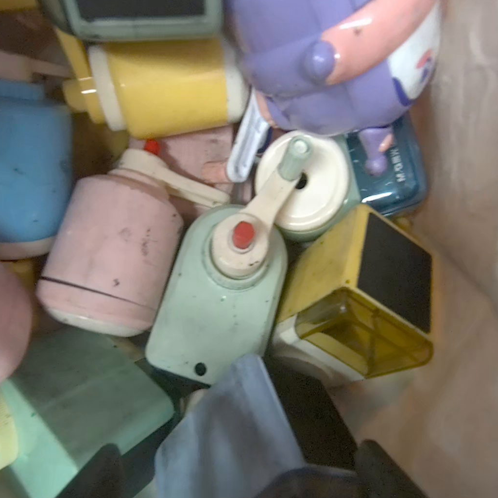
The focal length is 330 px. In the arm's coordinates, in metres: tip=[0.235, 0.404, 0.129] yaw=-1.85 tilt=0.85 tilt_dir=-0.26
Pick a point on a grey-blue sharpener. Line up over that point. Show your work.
Grey-blue sharpener: pixel (221, 426)
Where the gripper would land: (240, 459)
Error right in the picture ≈ -0.008 m
Error up in the picture ≈ 0.008 m
Picture right, in the arm's axes = (cos(yaw), sin(yaw)) = (cos(-1.85), sin(-1.85)) = (-0.276, -0.961)
Picture up, in the arm's axes = (-sin(yaw), cos(yaw)) = (0.961, -0.276)
Move = error right × picture right + error up × picture up = -0.008 × (-0.276, -0.961) + 0.008 × (0.961, -0.276) = (0.010, 0.005) m
New position = tip + move = (0.235, 0.404) + (0.010, 0.005) = (0.245, 0.409) m
Length of the move = √(0.010² + 0.005²) = 0.011 m
Lined up before the move (within 0.02 m)? 0.011 < 0.02, so yes
